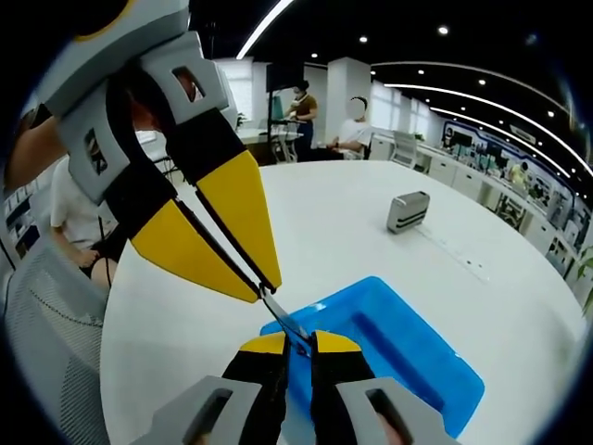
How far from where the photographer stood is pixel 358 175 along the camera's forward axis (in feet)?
2.060

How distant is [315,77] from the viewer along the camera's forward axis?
10.628 ft

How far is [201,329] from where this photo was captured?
0.575 ft

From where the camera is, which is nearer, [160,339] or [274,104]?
[160,339]

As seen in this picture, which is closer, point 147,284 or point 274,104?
point 147,284

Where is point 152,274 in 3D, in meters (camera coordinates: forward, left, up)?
(0.229, 0.220, -0.060)

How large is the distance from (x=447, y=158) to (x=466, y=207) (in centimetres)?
184.6

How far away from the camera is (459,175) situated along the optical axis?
1.599m

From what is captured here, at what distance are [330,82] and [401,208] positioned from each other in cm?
363.1

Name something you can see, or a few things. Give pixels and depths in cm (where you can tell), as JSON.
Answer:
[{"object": "blue container", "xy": [425, 366], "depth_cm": 12.1}, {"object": "tweezers", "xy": [281, 318]}]

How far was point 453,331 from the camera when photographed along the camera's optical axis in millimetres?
166

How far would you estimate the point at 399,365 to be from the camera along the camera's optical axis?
0.140 m

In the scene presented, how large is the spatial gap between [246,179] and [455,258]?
387 mm

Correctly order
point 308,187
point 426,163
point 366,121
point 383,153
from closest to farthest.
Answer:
point 308,187
point 366,121
point 426,163
point 383,153

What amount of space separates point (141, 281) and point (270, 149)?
1.797 metres

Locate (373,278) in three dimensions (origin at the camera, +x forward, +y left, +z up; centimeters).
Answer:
(17.6, -7.2, -4.2)

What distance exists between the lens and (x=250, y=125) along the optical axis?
357.0 centimetres

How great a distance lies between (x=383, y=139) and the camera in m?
2.426
